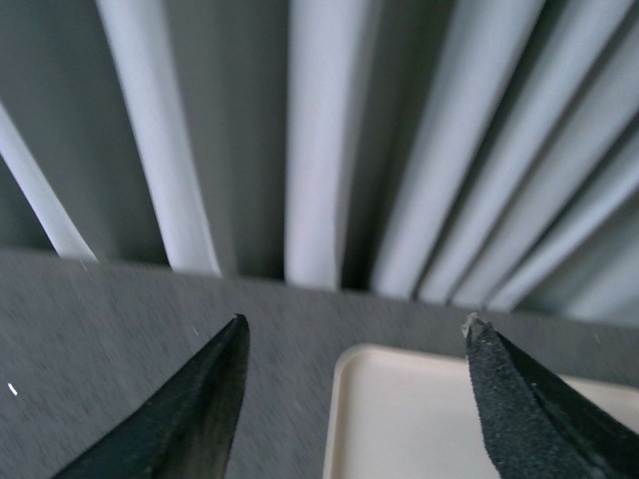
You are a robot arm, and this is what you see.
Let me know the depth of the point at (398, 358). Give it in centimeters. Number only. 37.8
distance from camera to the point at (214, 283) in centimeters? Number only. 43.0
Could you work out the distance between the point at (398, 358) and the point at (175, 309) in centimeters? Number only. 22.6
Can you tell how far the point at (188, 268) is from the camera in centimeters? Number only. 44.2
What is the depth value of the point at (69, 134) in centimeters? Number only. 34.3
